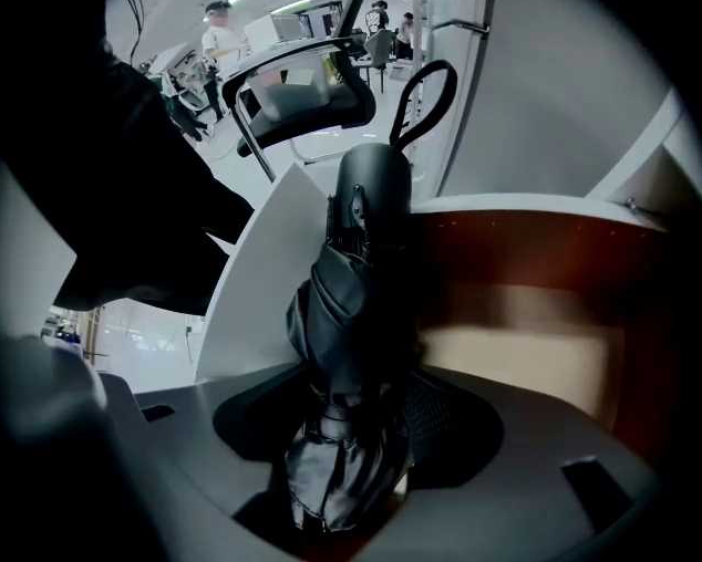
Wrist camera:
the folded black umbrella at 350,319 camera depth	0.072 meters
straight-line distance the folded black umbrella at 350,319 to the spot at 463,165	0.456 meters
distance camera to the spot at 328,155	0.860 meters
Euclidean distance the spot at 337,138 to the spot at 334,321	1.249 meters
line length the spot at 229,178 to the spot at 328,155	0.889 meters
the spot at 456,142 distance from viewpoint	0.258 meters
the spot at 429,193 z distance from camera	0.418 meters
